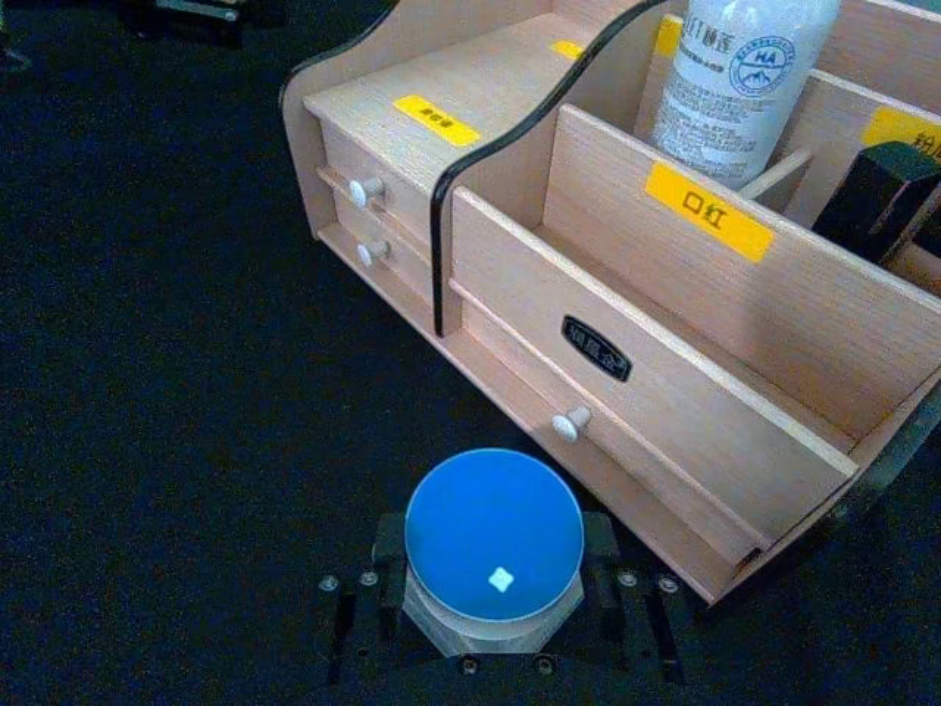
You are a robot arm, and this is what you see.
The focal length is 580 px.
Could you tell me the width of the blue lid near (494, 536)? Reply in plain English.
The blue lid near (494, 536) is approximately 4.6 cm in width.

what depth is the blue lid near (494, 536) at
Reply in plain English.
The blue lid near (494, 536) is at a depth of 15.2 cm.

